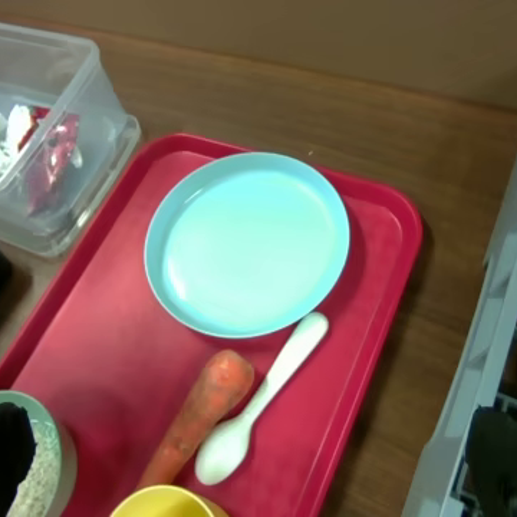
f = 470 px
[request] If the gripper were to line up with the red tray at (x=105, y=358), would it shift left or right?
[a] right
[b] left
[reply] b
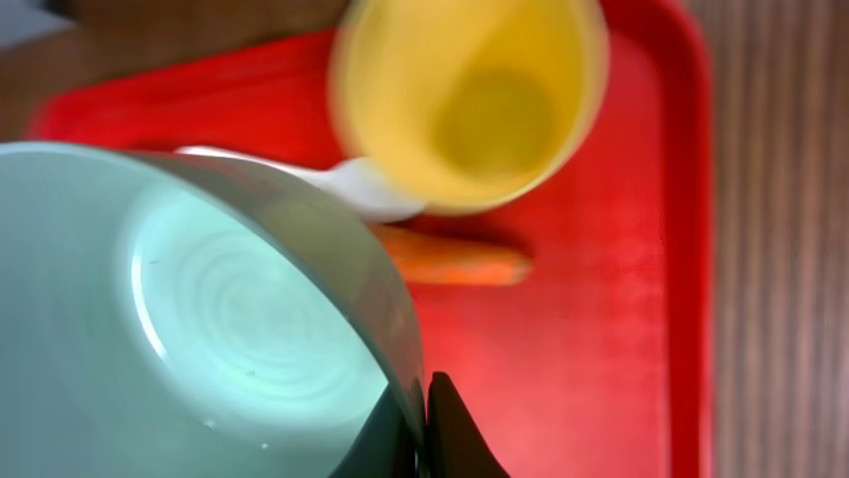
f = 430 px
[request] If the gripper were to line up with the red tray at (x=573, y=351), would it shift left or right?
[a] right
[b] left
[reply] a
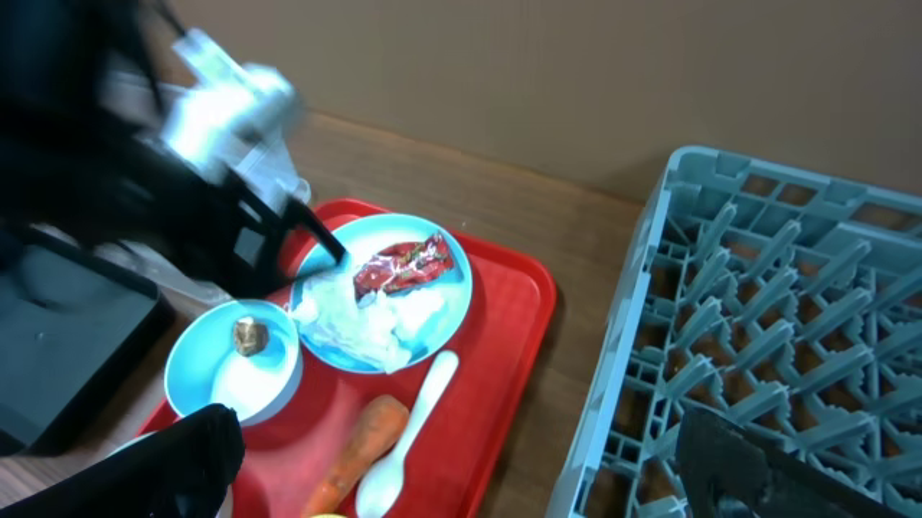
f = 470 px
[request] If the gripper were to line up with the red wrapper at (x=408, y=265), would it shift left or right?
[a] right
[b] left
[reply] b
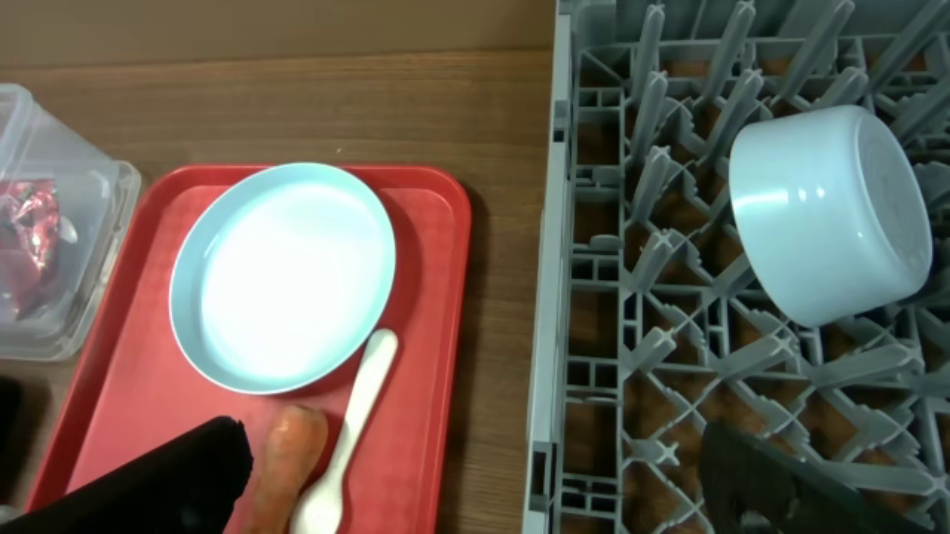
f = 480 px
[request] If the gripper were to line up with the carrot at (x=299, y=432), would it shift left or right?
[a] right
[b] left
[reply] b
